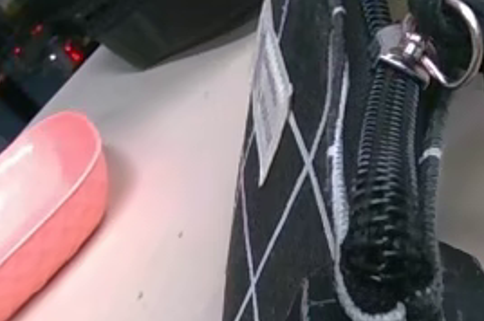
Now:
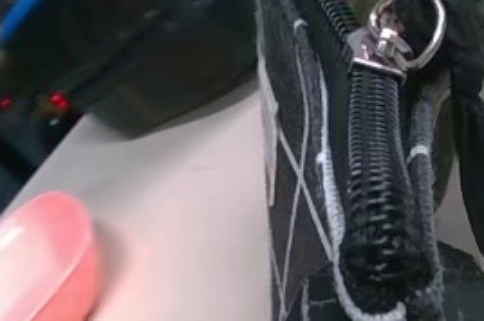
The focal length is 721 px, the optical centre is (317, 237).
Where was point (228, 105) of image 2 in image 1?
[239, 37]
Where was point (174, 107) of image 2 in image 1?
[187, 37]
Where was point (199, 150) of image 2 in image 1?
[210, 76]
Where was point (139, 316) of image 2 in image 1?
[145, 228]
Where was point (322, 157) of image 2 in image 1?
moved
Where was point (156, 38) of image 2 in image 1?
out of view
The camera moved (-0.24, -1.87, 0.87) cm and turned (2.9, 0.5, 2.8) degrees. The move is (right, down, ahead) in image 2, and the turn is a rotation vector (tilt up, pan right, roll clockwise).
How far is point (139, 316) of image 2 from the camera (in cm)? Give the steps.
Same point in image 1: (145, 228)
Lens distortion: small
With the camera's turn undone = (145, 228) rotated by (-2.9, -0.5, -2.8) degrees = (139, 273)
Disparity in y = 273 − 316 = -43 px
Pixels from centre = 273 − 237 = 36 px
Depth = (focal length × move down − pixels from centre × move ahead) / disparity = (721 × (-1.87) − 36 × 0.87) / (-43) = (-1348.27 − 31.32) / (-43) = -1379.59 / (-43) = 32.1 cm
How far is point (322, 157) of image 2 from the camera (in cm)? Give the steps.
Same point in image 1: it moved, so can't triangulate
Depth ≈ 9.1 cm
